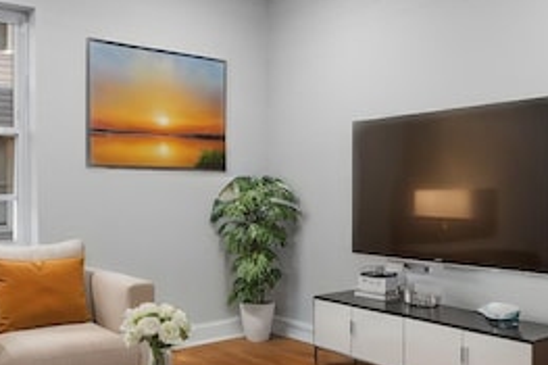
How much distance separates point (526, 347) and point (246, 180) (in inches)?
101

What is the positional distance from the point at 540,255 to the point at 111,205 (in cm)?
275

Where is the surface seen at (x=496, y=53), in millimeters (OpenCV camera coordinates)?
(1248, -720, 3613)

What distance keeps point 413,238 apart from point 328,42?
165 centimetres

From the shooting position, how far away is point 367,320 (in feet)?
12.6

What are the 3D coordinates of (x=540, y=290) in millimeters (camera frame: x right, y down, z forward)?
(1413, 576, 3376)

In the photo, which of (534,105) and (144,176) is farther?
(144,176)

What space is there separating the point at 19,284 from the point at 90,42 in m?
1.79

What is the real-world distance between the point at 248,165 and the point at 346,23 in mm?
1358

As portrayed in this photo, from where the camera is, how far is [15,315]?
328 cm

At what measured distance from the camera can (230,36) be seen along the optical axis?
508cm

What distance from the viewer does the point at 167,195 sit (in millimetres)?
4709

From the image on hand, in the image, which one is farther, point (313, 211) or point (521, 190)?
point (313, 211)

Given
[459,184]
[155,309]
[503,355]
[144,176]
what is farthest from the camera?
[144,176]

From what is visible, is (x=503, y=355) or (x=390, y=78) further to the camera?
(x=390, y=78)

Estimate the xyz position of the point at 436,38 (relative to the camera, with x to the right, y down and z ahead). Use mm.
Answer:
(994, -875, 3957)

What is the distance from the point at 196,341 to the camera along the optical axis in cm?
479

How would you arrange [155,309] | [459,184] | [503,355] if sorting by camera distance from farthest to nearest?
[459,184], [503,355], [155,309]

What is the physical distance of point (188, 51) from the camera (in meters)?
4.83

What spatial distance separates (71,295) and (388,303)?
1.85 meters

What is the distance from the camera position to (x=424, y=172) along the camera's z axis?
12.7 feet

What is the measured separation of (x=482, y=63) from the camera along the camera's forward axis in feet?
12.1

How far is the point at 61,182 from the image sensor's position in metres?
4.23
